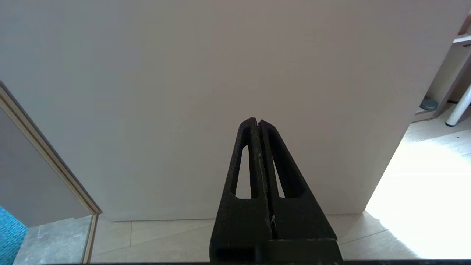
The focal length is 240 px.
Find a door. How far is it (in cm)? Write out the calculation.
Position in the image: (183, 92)
Edges: (26, 110), (414, 110)
Span in the image = 414 - 26 = 388 px
True span: about 91.5 cm
Distance from the camera = focal length * true span / span in the image = 240 * 91.5 / 388 = 56.6 cm
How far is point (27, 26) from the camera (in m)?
0.43
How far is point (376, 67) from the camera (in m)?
0.49
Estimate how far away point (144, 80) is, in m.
0.50
